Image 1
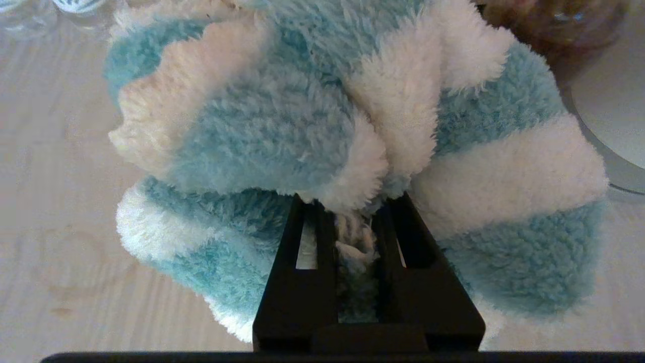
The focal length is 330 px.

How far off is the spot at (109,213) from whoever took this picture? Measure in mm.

about 282 mm

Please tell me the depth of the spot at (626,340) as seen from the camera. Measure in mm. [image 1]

about 232 mm

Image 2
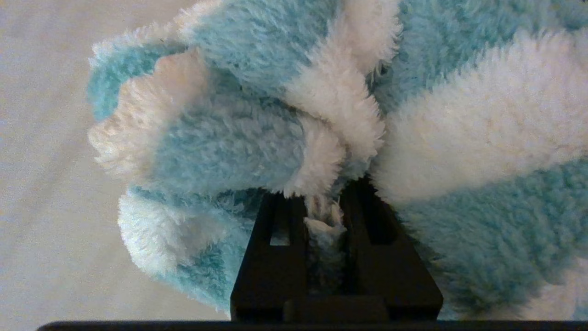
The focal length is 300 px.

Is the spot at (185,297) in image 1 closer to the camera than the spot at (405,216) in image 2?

nope

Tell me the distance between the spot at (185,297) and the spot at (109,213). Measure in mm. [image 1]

about 104 mm

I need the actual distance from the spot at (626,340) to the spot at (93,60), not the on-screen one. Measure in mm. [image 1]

about 516 mm

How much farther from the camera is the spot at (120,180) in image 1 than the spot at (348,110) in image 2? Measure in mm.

203 mm

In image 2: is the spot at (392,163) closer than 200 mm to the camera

yep

